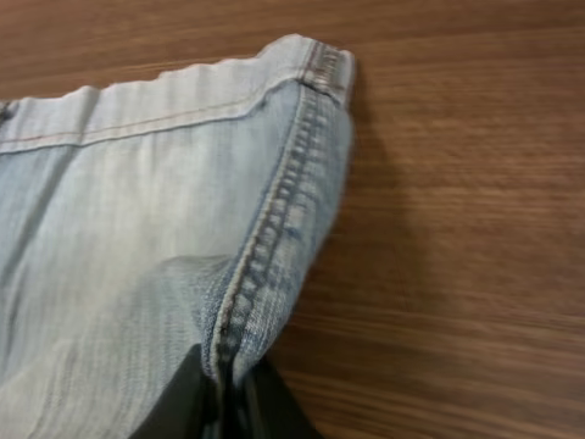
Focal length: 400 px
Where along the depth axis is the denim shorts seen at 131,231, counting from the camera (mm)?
The camera is 163 mm from the denim shorts seen at 131,231.

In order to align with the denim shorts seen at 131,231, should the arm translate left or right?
Left, judging by the image.

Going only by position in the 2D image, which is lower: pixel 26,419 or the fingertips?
In the 2D image, pixel 26,419 appears lower than the fingertips.

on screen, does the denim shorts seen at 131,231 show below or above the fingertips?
The denim shorts seen at 131,231 appears above the fingertips in the shot.

